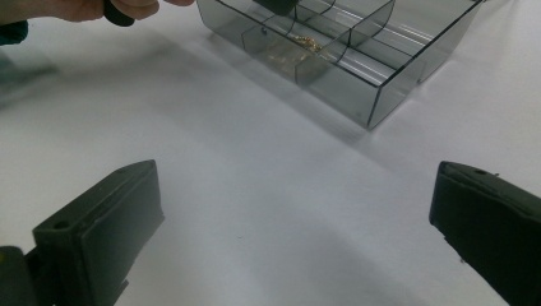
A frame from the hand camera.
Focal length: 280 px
Work out how far the surface at (449, 291) is from the camera's viewpoint. I need it in metres. Use a full sentence.
Measured from the camera, the surface at (449, 291) is 0.129 metres away.
checking depth order, the surface at (489, 128) or the surface at (146, 264) nearer the camera? Use a full sentence.
Looking at the surface at (489, 128) and the surface at (146, 264), the camera sits closer to the surface at (146, 264).
Camera-to-surface at (19, 193) range? I need it in metres. Use a full sentence.
The distance between the camera and the surface at (19, 193) comes out to 0.182 metres.
What's the camera's distance to the surface at (135, 174)? I need it in metres. Use a full sentence.
From where the picture was taken, the surface at (135, 174) is about 0.078 metres away.
